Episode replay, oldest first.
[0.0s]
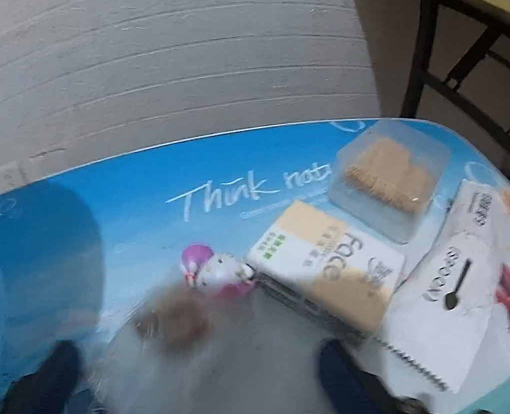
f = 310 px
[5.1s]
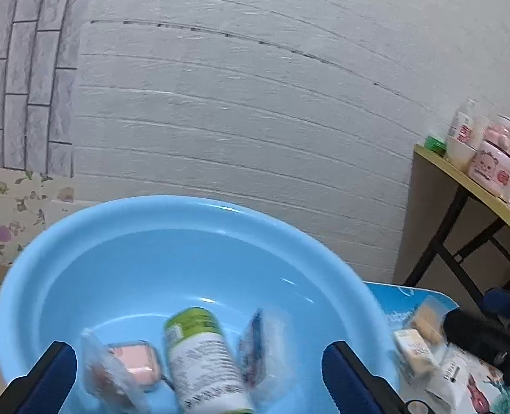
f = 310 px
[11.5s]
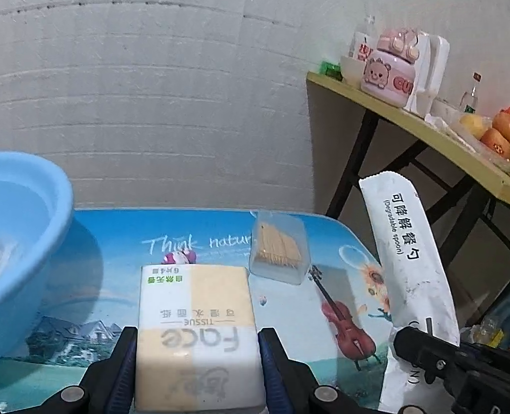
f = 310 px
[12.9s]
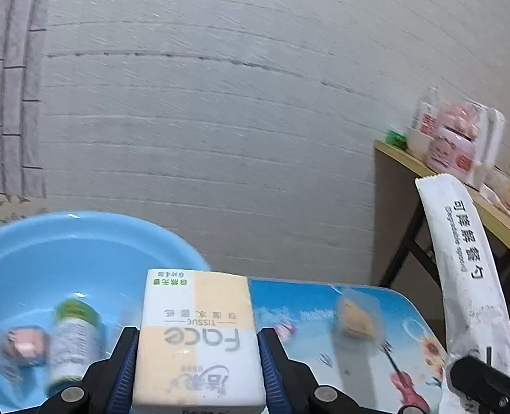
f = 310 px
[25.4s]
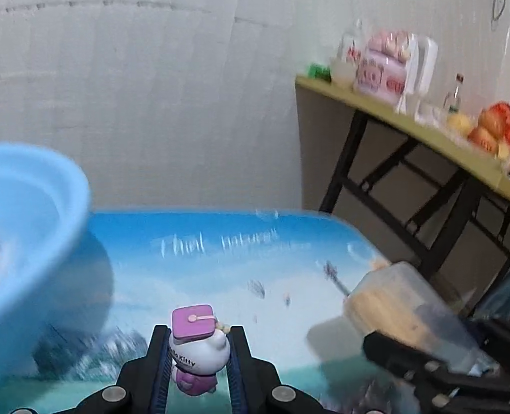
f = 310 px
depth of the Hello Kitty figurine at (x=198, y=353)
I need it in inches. roughly 3.8 inches
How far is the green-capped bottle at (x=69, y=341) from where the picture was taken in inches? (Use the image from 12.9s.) roughly 7.8 inches
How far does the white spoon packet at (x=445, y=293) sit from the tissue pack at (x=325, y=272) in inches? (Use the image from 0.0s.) roughly 2.5 inches
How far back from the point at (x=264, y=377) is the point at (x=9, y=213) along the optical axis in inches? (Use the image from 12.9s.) roughly 24.3 inches
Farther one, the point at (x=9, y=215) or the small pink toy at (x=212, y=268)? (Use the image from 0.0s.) the point at (x=9, y=215)
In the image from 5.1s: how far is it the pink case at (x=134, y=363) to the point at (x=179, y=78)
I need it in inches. roughly 24.3 inches
